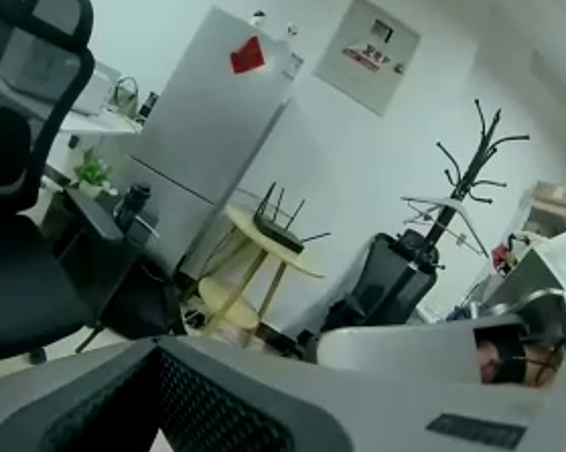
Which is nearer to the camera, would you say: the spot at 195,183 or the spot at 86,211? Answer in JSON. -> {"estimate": "spot at 86,211"}
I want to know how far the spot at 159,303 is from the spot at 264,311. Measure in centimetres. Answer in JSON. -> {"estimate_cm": 62}
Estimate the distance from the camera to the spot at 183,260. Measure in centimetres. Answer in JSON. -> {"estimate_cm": 194}
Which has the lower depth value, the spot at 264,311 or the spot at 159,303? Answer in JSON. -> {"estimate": "spot at 159,303"}
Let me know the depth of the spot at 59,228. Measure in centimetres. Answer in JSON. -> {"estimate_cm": 97}
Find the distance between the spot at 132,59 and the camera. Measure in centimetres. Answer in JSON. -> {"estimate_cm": 171}
